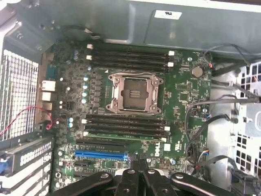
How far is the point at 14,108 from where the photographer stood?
0.700ft

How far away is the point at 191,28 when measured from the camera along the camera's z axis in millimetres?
225

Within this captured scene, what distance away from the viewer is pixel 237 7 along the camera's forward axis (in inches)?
6.34

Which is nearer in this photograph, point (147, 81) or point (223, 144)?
point (147, 81)

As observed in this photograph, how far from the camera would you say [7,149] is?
19.9 centimetres

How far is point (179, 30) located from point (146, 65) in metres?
0.086

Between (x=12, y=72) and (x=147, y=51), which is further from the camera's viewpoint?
(x=147, y=51)

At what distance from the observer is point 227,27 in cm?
21.4

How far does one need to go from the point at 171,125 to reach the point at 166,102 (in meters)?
0.044

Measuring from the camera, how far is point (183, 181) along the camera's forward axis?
0.292 feet

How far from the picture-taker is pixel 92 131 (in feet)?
0.970

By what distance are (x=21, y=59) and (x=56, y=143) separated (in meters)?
0.160

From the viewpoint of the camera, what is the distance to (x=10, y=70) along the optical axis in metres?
0.201

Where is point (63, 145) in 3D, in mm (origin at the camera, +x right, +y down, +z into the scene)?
(-125, 85, 299)

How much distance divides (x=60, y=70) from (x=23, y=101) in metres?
0.094

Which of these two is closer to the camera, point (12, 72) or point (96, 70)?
point (12, 72)

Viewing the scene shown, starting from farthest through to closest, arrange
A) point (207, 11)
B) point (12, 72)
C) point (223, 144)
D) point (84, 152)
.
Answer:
point (223, 144) → point (84, 152) → point (12, 72) → point (207, 11)

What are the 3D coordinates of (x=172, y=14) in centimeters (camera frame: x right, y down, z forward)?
(5.2, -10.4, 19.4)

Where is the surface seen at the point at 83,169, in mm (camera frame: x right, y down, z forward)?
(-86, 129, 298)

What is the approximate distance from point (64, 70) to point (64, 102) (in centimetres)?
6.0

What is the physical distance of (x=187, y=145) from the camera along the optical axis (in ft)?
0.959

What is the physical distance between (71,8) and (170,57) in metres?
0.176

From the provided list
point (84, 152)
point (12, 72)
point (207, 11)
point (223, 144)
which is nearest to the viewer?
point (207, 11)
